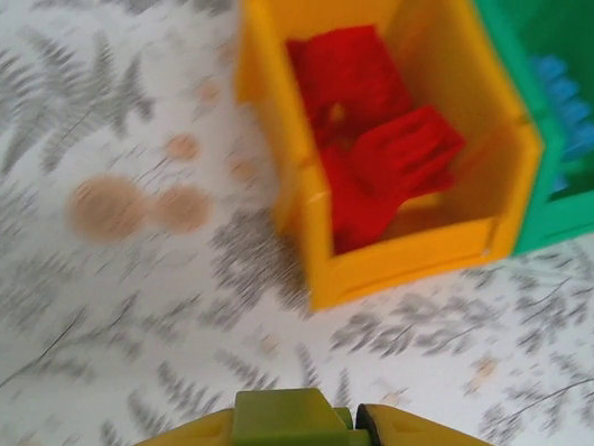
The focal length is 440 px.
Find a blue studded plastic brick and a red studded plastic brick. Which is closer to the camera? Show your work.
Blue studded plastic brick: pixel (584, 133), depth ≈ 25.4 cm
Red studded plastic brick: pixel (401, 157), depth ≈ 22.0 cm
Depths: 22.0 < 25.4
Answer: red studded plastic brick
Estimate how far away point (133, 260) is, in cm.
23.6
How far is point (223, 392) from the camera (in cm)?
22.5
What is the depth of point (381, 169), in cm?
21.7
